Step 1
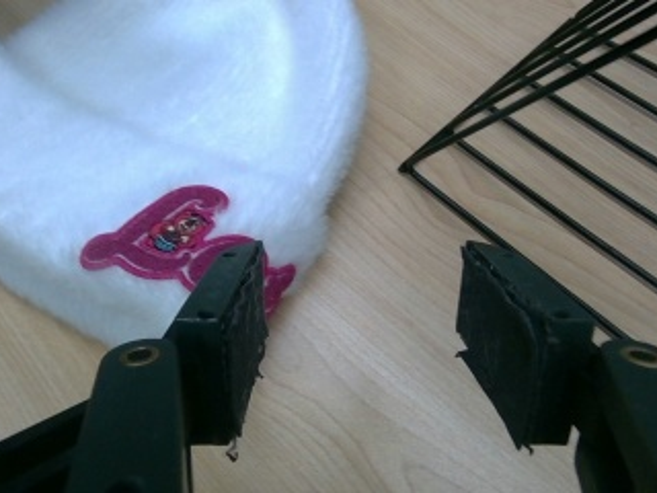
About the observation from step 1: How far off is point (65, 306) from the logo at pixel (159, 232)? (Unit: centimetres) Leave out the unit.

5.7

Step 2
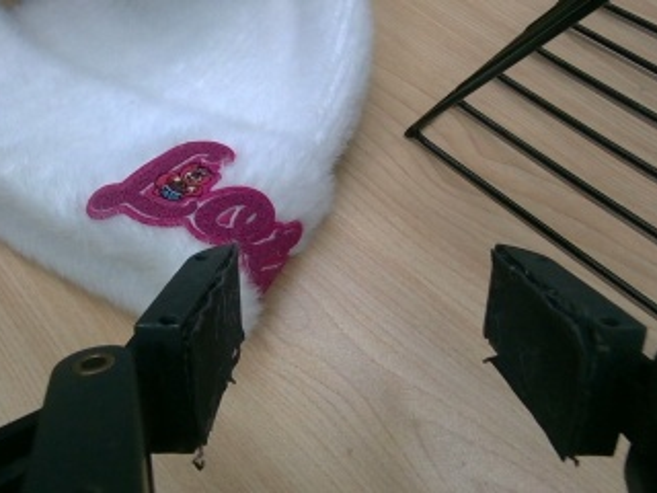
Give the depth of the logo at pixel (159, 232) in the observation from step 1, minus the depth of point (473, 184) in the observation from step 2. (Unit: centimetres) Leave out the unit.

-5.2

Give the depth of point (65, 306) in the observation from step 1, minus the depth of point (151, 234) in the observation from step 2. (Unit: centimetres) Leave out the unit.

2.3

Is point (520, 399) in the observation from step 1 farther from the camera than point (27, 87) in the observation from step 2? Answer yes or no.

No.

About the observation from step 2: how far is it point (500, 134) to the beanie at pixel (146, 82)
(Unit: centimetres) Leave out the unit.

17.1

